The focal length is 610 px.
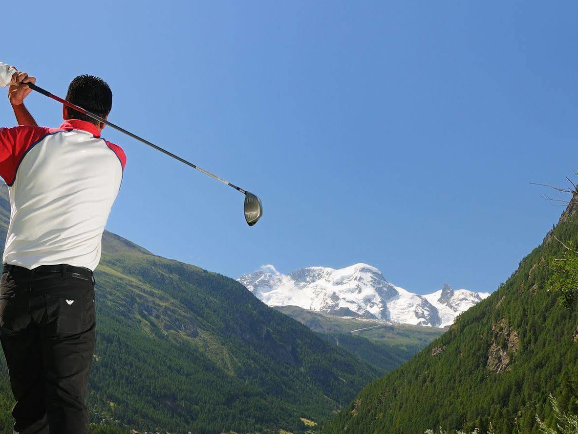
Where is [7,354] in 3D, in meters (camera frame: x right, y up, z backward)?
(-2.00, -0.97, -4.15)

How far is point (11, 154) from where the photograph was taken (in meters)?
4.33

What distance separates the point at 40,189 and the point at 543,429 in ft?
59.1

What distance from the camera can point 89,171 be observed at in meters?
4.47

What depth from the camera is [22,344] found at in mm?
4148

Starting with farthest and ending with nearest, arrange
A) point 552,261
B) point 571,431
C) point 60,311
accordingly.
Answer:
point 552,261 > point 571,431 > point 60,311

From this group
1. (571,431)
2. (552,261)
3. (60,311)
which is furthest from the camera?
(552,261)

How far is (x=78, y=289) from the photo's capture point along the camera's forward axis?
4.20 metres

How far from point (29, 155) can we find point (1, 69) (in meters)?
0.68

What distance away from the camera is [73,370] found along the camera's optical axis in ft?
13.5

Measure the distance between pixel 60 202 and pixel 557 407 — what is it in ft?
56.0

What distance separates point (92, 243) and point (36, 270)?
0.44 m

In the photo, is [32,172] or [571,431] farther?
[571,431]

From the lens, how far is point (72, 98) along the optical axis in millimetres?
4897

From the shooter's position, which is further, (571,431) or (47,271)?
(571,431)

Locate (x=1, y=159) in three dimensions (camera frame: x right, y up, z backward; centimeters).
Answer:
(-204, 40, -425)

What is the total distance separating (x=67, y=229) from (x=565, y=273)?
23.4 m

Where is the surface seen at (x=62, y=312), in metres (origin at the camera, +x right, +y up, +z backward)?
(-1.56, -0.66, -4.08)

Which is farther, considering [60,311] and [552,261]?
[552,261]

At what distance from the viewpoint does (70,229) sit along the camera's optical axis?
4.31 m

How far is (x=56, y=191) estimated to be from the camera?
4.33m

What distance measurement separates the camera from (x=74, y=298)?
417 cm

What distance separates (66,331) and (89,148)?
137cm
